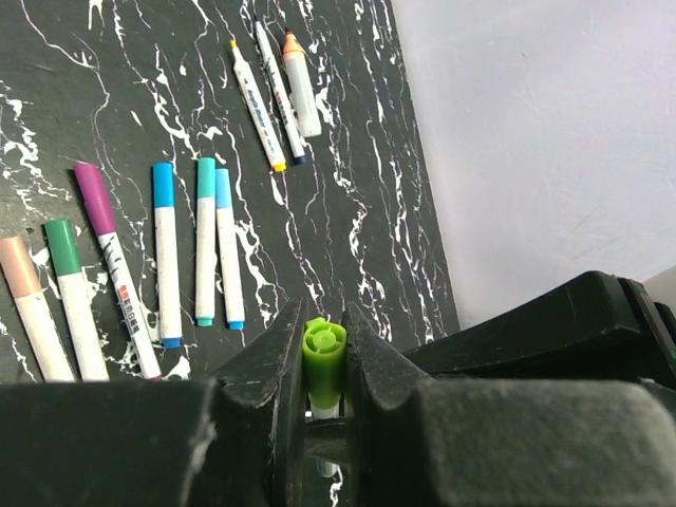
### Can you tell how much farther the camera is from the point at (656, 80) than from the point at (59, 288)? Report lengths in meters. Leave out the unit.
0.277

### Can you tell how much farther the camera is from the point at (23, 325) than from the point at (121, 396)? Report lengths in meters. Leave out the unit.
0.178

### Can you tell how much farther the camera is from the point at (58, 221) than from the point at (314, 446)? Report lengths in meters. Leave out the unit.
0.070

